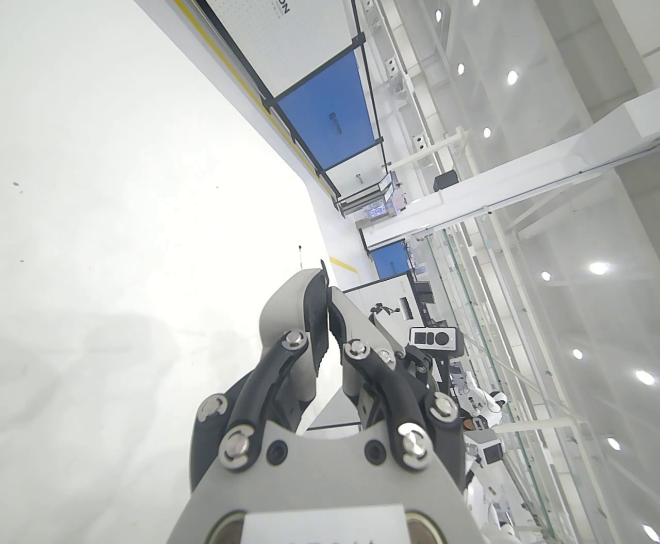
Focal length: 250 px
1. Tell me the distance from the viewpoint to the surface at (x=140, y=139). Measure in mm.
234 millimetres
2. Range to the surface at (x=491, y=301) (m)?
4.344 metres
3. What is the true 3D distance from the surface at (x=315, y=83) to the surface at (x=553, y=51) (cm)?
241.2 centimetres
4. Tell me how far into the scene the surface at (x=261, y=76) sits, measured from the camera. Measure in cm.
195.0 centimetres
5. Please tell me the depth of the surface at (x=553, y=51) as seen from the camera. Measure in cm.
214.5 centimetres
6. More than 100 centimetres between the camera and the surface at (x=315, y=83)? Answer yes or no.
yes
